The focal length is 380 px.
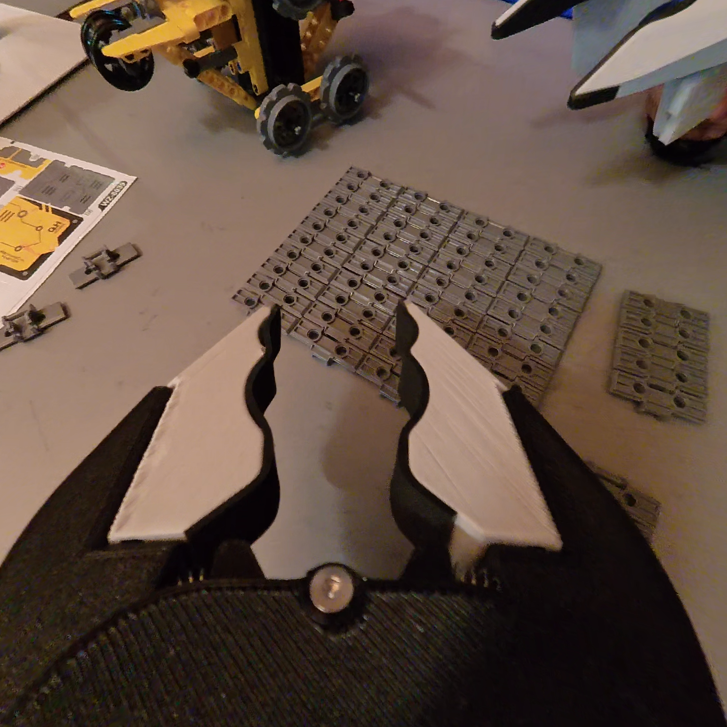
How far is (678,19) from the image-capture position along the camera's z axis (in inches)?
5.27

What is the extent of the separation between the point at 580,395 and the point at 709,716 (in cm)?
14.8

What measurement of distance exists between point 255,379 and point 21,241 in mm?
224

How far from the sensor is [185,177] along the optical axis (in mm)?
236

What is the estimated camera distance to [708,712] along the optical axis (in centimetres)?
4.9

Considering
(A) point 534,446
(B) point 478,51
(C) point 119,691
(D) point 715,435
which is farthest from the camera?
(B) point 478,51

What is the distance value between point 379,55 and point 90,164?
234 mm

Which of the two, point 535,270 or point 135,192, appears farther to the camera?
point 135,192

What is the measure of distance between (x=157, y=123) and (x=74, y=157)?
62 mm

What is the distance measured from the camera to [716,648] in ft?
0.478

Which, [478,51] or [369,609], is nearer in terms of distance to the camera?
[369,609]

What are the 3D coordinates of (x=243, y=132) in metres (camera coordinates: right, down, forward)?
(-0.084, -0.163, 0.255)

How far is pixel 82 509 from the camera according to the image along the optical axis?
6.4cm

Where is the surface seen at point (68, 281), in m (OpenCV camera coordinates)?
(-0.166, -0.047, 0.201)

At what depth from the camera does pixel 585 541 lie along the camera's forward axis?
0.216 feet

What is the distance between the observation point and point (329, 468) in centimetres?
16.6

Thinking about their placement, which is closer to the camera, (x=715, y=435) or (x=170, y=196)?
(x=715, y=435)

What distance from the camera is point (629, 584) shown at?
0.061 m

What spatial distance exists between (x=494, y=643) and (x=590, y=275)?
0.201m

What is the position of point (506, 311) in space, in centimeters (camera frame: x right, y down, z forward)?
(7.0, -2.6, 19.3)

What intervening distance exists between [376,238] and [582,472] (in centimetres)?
16.5

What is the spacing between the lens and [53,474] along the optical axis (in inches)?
6.29

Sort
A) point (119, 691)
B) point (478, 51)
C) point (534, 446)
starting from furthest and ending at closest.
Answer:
point (478, 51) → point (534, 446) → point (119, 691)
